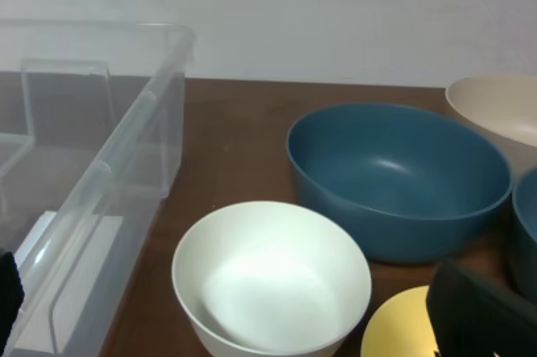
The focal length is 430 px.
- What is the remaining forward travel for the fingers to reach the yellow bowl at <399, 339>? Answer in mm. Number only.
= 101
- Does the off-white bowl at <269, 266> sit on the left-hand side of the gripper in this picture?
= No.
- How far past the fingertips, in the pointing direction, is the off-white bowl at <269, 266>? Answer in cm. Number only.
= 17.1
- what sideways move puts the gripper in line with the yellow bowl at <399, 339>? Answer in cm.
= 10.3 to the right
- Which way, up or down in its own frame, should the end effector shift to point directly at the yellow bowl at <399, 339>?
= down
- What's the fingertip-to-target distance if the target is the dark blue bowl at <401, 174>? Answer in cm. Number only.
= 35.1
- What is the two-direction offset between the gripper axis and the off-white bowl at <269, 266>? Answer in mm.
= 37 to the right / 146 down
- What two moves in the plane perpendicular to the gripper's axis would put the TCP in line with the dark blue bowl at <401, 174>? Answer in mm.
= 171 to the right / 130 down
